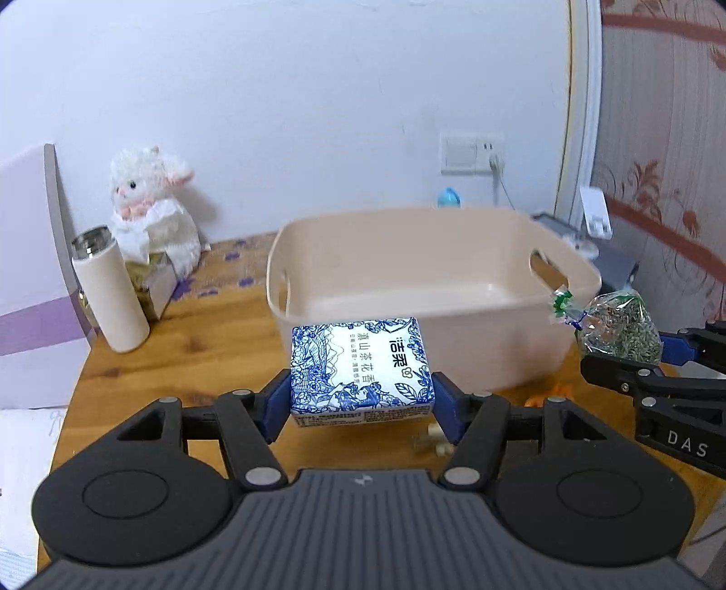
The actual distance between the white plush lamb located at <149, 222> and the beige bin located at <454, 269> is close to 18 in.
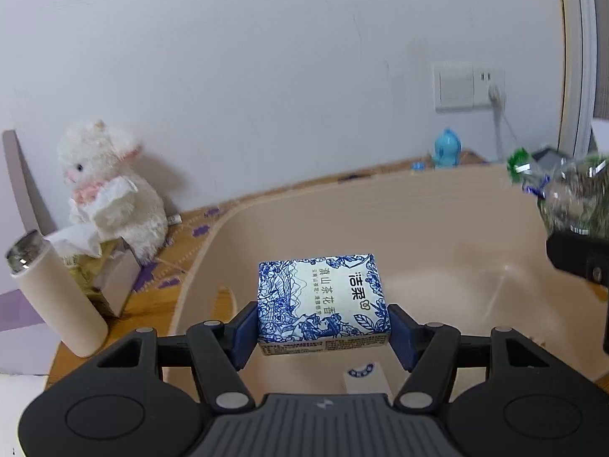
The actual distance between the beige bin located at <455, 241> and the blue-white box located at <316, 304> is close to 8 in.
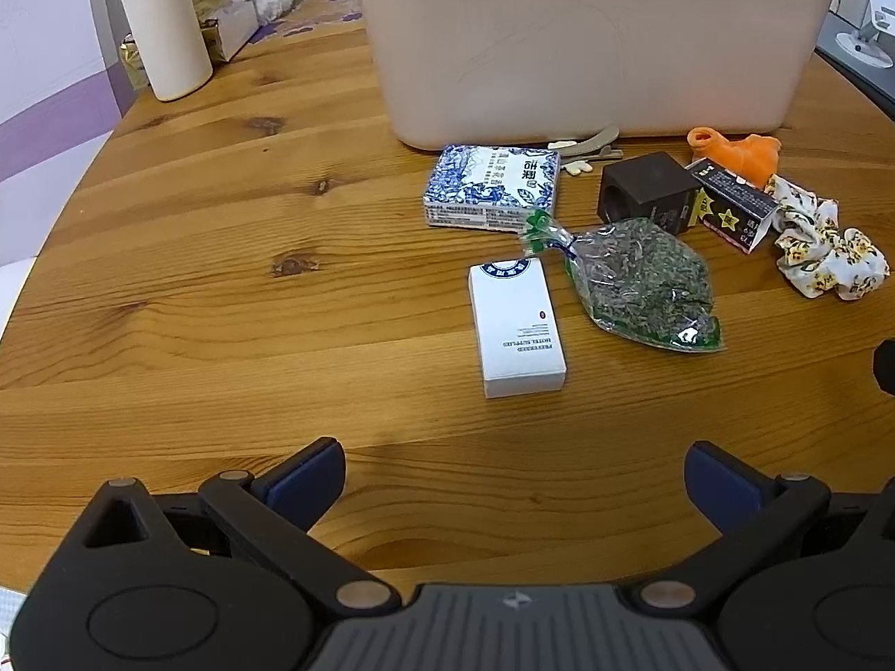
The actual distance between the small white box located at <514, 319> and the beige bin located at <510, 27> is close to 6 in.
